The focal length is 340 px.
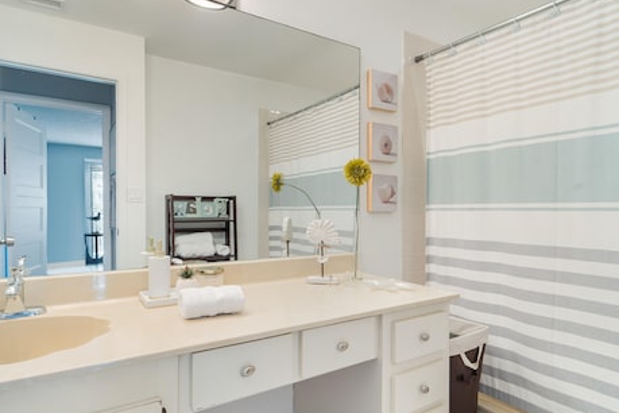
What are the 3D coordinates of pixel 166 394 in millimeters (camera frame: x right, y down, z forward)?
(-352, 460, 781)

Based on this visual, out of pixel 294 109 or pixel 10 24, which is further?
pixel 294 109

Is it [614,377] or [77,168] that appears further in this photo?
[614,377]

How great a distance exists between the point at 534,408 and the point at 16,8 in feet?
8.55

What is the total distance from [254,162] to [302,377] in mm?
932

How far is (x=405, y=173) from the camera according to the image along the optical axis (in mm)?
2034

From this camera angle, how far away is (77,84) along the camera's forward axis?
113 cm

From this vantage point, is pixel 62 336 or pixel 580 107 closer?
pixel 62 336

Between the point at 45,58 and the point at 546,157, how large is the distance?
205 centimetres

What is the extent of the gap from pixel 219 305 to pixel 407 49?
1812mm

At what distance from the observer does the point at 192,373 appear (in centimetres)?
82

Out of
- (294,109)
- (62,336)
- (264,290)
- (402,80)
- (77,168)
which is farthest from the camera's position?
(402,80)

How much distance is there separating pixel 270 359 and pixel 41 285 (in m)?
0.81

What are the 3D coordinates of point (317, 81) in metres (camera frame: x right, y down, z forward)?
(0.03, -0.63, 1.77)

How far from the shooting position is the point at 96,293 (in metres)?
1.12

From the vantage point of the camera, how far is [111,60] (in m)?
1.19

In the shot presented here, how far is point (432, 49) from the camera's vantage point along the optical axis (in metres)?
2.21

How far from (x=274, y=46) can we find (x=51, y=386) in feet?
4.99

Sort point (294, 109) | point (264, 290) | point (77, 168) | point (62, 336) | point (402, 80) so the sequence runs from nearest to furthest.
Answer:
1. point (62, 336)
2. point (77, 168)
3. point (264, 290)
4. point (294, 109)
5. point (402, 80)

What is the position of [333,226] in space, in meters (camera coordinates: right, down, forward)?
(0.11, 0.10, 1.71)

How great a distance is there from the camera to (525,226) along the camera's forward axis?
1.71 m

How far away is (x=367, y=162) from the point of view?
186 centimetres

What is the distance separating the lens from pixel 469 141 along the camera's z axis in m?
1.93
